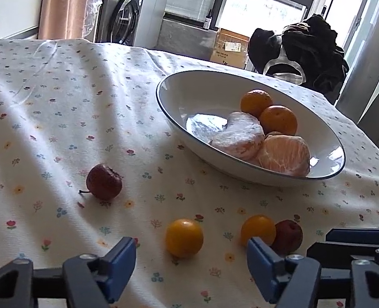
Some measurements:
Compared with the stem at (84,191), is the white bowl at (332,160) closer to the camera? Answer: no
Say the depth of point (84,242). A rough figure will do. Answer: about 17 centimeters
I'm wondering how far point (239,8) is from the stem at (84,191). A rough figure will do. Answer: about 286 centimeters
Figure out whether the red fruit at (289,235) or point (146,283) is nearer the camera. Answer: point (146,283)
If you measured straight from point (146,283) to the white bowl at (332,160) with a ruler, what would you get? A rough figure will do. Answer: about 23 centimeters
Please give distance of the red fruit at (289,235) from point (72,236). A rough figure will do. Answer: about 15 centimeters
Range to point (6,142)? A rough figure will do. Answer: about 22 centimeters
